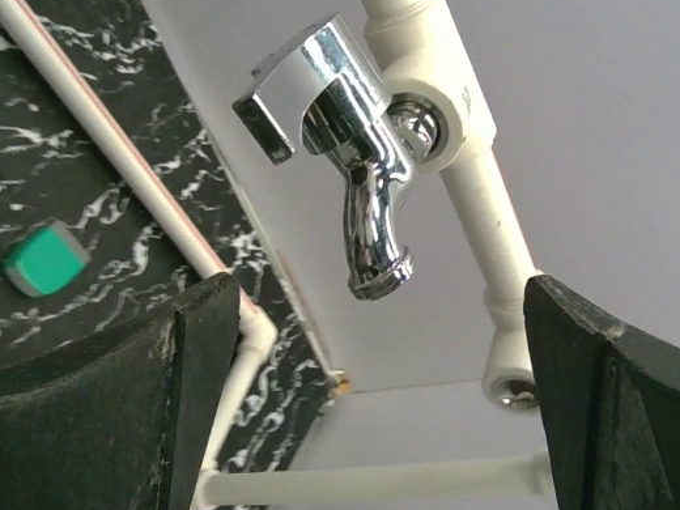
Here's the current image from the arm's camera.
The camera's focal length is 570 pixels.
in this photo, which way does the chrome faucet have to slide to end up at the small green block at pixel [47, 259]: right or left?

left

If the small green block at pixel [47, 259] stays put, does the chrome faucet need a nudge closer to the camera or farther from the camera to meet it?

farther

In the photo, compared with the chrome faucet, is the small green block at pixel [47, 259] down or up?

down

